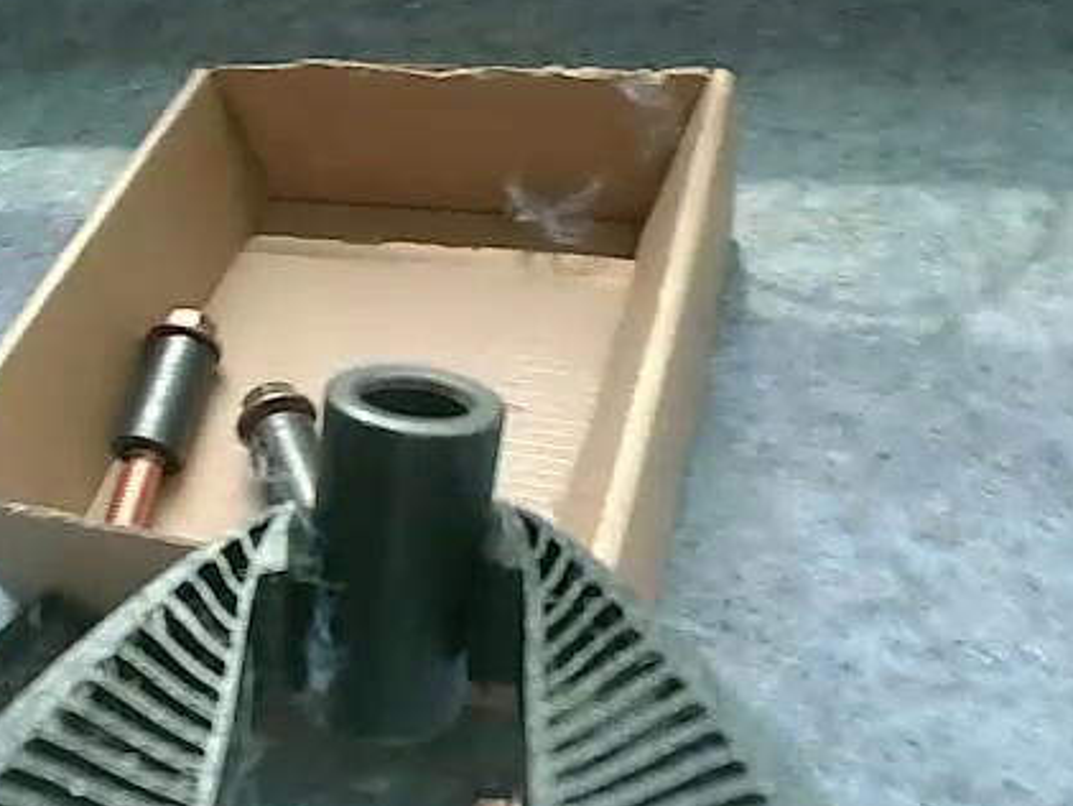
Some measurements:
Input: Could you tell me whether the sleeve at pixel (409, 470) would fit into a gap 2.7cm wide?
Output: Yes
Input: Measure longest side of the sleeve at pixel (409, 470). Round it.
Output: 4cm
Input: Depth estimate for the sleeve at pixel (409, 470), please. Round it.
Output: 10cm
